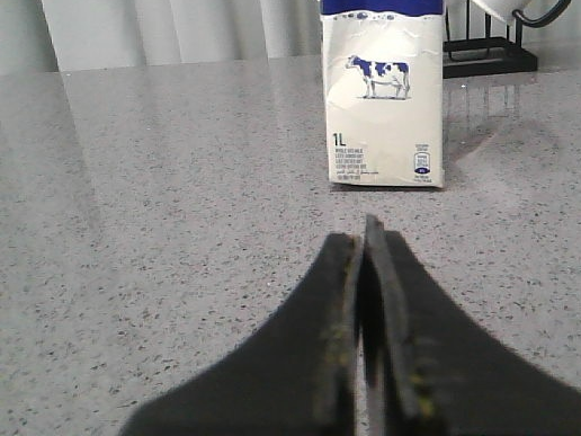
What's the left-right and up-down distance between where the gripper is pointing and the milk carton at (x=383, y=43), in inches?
0.7in to the right and 0.5in up

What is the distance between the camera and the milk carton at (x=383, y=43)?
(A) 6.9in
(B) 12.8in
B

